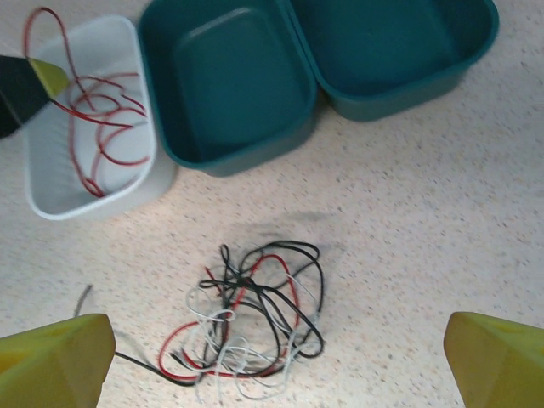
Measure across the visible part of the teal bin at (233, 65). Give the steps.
Physical span ≈ 31.0 cm
Opposite edges: (149, 87), (452, 87)
Apparent span = 452 - 149 = 303 px
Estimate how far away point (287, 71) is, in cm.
39.2
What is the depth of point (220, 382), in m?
0.325
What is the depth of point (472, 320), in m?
0.082
